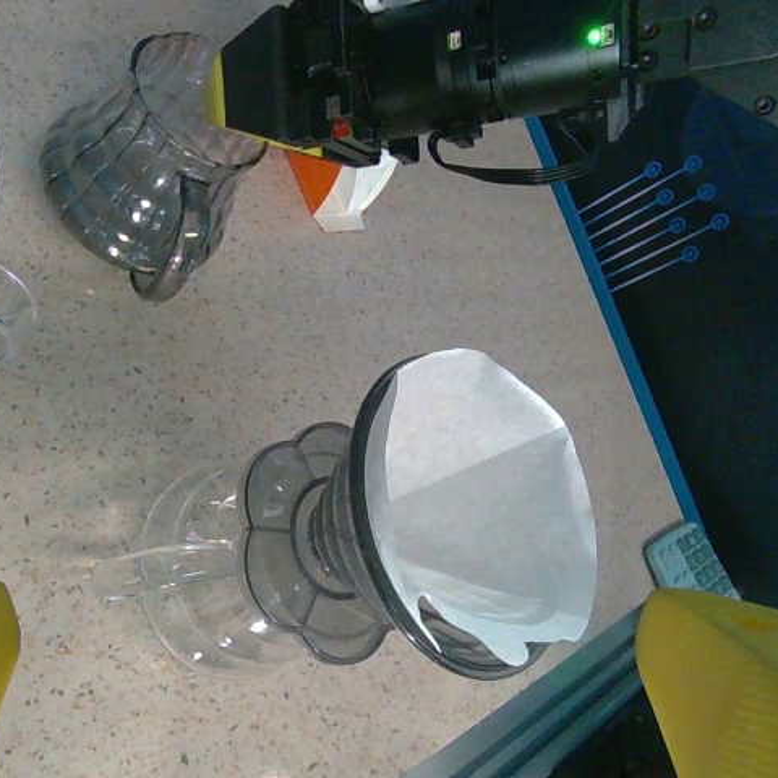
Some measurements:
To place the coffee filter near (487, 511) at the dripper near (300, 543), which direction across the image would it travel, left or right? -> Left
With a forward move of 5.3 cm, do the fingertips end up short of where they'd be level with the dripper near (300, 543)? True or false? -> True
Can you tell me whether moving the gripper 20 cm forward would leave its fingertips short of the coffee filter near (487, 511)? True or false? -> False
